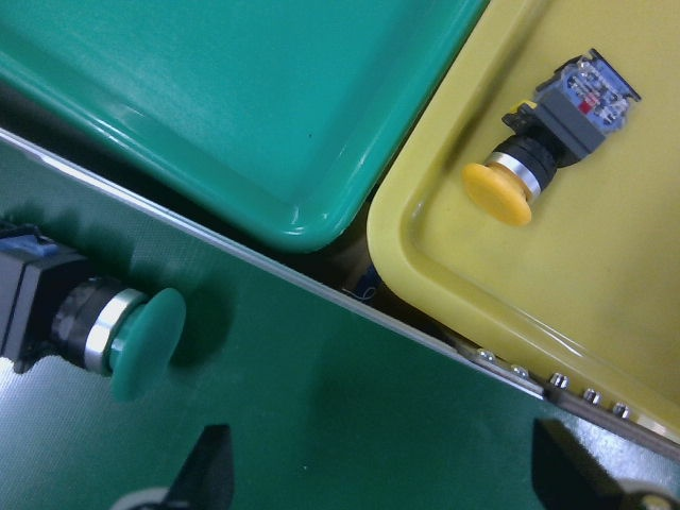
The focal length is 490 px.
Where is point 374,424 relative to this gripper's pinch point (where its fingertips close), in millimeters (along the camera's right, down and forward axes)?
(0, 5, 22)

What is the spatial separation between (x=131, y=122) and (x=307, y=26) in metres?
0.094

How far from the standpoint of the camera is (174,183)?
0.216 m

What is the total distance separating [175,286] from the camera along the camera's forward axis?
0.175 metres

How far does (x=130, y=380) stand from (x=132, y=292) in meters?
0.029

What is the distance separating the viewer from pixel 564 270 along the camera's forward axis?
9.85 inches

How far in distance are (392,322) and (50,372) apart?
124mm

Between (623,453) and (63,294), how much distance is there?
8.22 inches

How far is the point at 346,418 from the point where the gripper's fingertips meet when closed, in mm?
23

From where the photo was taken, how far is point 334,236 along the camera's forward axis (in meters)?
0.221

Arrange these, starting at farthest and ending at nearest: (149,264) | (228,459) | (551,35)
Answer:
(551,35)
(149,264)
(228,459)

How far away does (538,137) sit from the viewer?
219 mm

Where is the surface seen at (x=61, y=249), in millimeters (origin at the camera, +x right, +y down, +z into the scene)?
(-95, -2, 167)

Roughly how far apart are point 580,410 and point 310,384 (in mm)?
101

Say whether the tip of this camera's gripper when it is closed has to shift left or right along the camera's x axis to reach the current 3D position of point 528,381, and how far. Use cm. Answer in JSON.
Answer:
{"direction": "right", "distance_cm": 5.8}

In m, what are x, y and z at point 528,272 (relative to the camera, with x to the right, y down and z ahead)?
(0.094, 0.009, 0.249)

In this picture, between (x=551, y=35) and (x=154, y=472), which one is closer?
(x=154, y=472)

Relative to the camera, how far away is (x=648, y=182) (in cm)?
24.9

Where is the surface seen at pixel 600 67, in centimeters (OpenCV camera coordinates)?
(11.3, -8.2, 21.6)

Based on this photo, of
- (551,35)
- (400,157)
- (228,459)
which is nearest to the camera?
(228,459)

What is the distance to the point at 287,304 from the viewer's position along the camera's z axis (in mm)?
177

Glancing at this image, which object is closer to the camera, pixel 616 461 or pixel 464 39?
pixel 616 461

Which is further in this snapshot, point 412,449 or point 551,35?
point 551,35

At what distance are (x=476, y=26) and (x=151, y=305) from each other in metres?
0.175

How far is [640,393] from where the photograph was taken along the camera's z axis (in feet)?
0.804

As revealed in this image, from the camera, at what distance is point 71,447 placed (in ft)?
0.584

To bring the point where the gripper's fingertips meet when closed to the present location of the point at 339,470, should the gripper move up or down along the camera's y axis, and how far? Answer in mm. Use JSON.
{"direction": "down", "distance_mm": 22}
